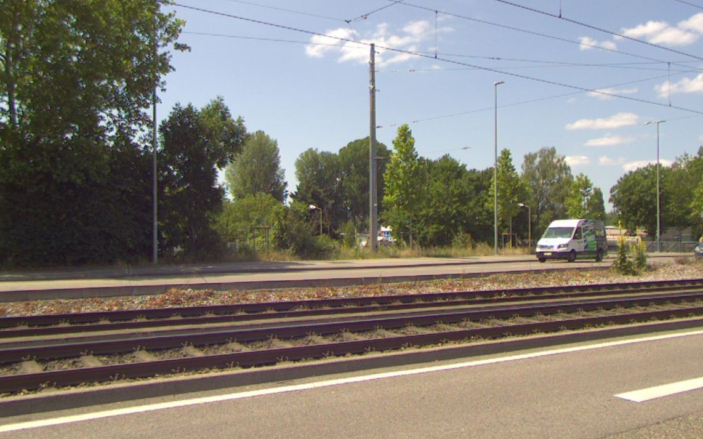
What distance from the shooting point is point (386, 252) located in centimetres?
3586

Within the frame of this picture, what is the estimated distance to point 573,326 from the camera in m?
10.2

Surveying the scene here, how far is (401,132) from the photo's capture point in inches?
1581

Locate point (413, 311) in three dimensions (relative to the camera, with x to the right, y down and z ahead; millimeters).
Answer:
(1039, 1509, 10545)

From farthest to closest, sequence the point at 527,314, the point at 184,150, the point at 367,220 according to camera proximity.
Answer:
1. the point at 367,220
2. the point at 184,150
3. the point at 527,314

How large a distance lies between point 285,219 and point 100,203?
32.6ft

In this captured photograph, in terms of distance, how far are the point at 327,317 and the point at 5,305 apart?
19.2ft

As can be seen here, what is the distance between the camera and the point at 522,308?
40.5 ft

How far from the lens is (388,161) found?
3913 cm

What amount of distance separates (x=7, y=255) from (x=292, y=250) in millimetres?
13631

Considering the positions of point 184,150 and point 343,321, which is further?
point 184,150

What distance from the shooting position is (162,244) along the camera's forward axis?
27.7 meters

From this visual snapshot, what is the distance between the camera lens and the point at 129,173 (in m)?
26.8

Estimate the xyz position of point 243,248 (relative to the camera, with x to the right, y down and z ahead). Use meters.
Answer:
(-5.41, 1.40, 29.83)

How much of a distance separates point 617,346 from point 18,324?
8692 millimetres

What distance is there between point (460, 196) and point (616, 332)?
7383 centimetres

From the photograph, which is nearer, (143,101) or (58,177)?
(58,177)

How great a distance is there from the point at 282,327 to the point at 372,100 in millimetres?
28913

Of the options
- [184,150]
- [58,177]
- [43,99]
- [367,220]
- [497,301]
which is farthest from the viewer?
[367,220]

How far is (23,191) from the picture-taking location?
22.9 m

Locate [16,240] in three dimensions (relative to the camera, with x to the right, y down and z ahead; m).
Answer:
(-13.17, 0.79, 22.69)

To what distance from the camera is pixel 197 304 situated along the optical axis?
1147 centimetres

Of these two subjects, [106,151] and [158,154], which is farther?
[158,154]
